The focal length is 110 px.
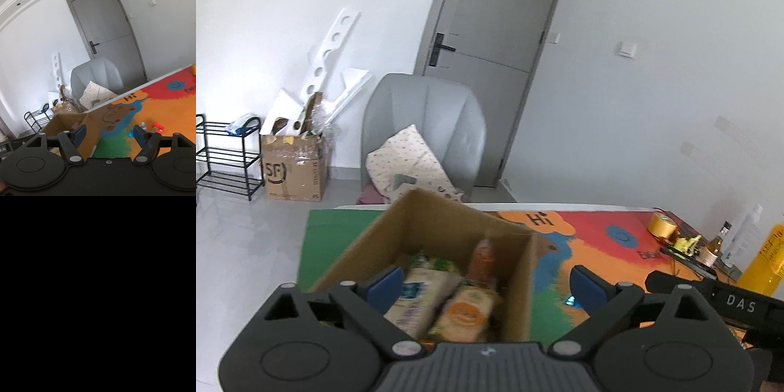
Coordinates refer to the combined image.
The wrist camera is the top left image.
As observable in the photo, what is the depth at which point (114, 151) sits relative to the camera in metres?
0.28

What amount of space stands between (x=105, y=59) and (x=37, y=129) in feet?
6.96

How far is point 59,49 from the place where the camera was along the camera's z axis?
5.561 feet

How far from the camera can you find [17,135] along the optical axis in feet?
7.36

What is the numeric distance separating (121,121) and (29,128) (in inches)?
101.55

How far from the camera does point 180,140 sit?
0.07 meters

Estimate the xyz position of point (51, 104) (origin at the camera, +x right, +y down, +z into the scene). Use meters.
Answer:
(-0.766, 0.098, 1.721)

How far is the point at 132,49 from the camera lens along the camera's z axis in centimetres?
182.5

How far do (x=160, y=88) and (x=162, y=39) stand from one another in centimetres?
101.7

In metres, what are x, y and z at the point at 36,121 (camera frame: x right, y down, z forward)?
(-1.346, 0.486, 2.147)

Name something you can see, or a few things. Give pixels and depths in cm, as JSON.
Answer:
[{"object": "mat", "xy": [173, 109], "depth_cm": 31.1}]

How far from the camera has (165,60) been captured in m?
1.20

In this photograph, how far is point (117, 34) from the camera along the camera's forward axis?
5.559ft

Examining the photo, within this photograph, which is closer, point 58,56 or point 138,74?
point 58,56

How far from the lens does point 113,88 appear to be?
1074 mm

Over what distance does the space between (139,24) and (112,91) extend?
1.20 m

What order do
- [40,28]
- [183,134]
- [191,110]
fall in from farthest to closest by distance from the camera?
[40,28] → [191,110] → [183,134]

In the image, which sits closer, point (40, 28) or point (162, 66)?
point (162, 66)
